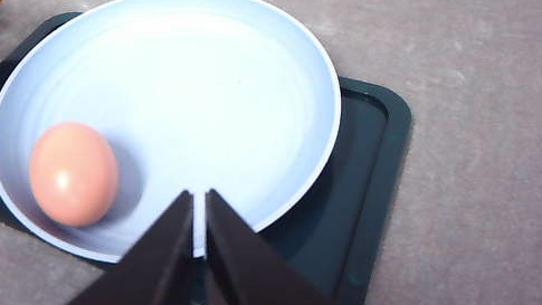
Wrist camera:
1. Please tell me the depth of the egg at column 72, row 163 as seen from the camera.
241 millimeters
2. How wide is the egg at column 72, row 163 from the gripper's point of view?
42 millimeters
